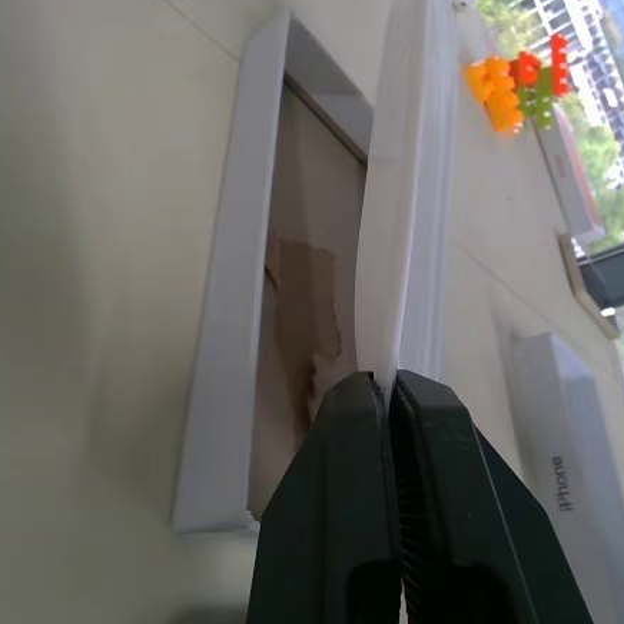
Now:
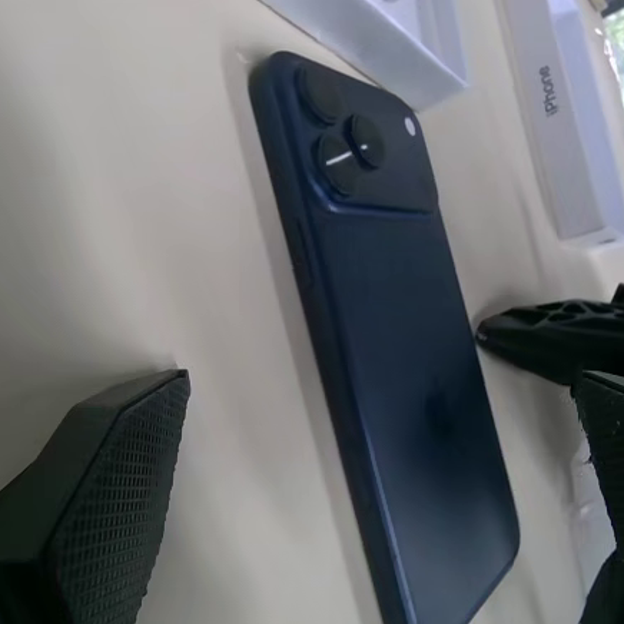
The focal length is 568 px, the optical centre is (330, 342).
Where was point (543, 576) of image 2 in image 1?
out of view
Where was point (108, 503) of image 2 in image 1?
on the gripper
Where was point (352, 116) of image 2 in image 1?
out of view
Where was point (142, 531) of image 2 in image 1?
on the gripper
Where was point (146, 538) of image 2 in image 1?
on the gripper
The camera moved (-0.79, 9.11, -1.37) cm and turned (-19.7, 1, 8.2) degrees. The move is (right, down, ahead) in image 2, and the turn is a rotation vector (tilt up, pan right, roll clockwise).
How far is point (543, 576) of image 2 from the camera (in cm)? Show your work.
Match in image 1: out of view, so can't triangulate
Depth ≈ 20.8 cm
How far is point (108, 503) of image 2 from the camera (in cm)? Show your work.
Match in image 1: it moves with the camera, so can't triangulate
Depth ≈ 6.7 cm
